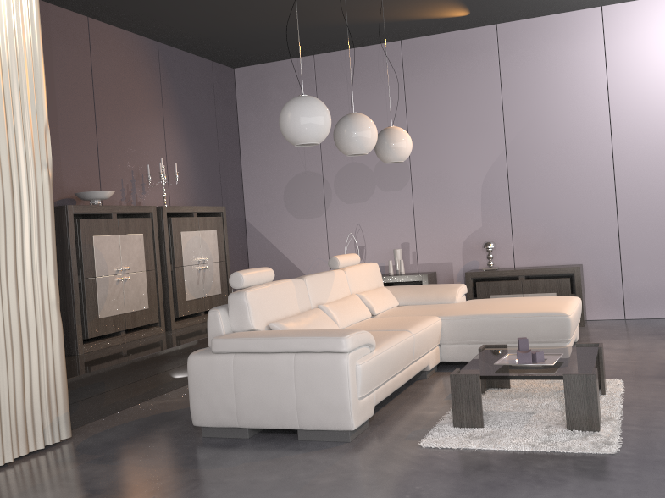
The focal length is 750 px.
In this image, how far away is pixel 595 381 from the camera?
11.6ft

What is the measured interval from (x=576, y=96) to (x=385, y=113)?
6.35 ft

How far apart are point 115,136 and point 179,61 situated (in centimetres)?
140

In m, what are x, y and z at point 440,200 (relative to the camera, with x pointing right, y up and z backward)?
(1.12, 0.51, -7.76)

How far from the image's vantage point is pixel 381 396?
4101mm

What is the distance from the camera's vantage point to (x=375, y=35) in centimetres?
755

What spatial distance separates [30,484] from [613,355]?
3.96 meters

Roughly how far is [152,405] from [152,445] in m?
1.01

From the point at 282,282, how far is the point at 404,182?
3559 millimetres

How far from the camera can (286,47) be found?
7801mm

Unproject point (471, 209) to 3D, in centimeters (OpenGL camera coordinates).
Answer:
(142, 40, -765)

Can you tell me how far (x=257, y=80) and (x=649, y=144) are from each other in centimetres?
420

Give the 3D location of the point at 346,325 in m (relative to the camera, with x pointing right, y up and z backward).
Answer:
(0.10, -0.51, -5.02)

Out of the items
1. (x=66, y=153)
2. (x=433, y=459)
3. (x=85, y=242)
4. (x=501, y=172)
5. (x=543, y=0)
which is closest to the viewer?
(x=433, y=459)

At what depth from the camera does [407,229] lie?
311 inches

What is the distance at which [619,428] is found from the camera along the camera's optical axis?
3544 millimetres

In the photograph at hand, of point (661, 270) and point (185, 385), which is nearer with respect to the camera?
point (185, 385)

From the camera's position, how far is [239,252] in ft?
27.7

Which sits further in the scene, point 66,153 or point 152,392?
point 66,153

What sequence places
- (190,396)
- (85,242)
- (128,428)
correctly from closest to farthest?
(190,396) < (128,428) < (85,242)

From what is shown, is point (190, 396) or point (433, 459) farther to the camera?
point (190, 396)

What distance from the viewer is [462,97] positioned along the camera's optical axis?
7624 millimetres

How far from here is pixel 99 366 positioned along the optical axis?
15.8ft
